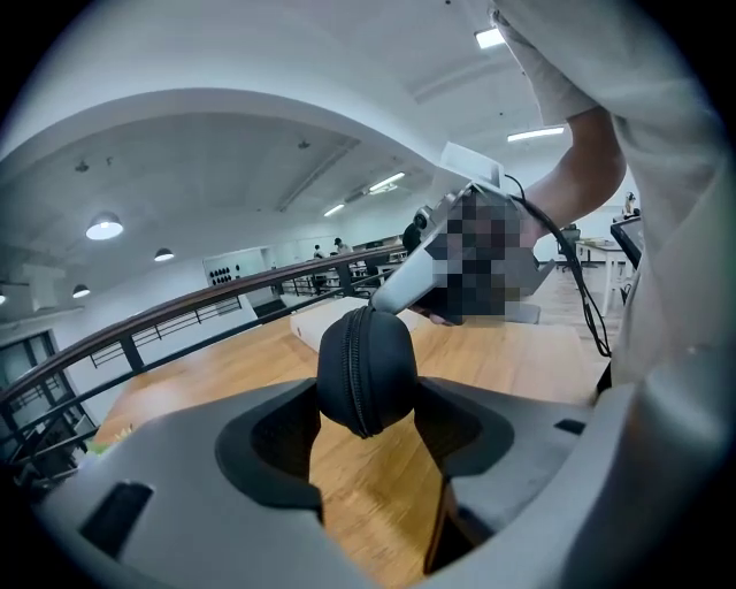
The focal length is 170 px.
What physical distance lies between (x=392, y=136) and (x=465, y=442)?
211.5cm

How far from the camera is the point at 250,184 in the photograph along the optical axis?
299.1 cm

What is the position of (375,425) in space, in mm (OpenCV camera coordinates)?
(5, 78, 89)

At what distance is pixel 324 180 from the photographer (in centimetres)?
363.5

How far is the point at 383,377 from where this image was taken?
9.5cm

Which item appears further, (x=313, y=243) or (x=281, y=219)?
(x=313, y=243)

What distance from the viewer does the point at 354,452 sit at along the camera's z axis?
0.166 metres

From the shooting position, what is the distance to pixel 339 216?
5371 millimetres

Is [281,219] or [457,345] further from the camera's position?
[281,219]

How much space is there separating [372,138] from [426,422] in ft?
6.544

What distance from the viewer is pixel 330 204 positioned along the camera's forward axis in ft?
16.244

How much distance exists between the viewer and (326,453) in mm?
167

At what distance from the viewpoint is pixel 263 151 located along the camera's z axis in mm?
2187

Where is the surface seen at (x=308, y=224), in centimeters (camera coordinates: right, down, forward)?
(-185.0, -221.9, 526.0)

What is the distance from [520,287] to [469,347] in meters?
0.248

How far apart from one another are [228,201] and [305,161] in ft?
7.512

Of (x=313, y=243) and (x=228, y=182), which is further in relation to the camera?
(x=313, y=243)

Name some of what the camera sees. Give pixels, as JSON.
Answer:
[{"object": "black glasses case", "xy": [366, 369]}]
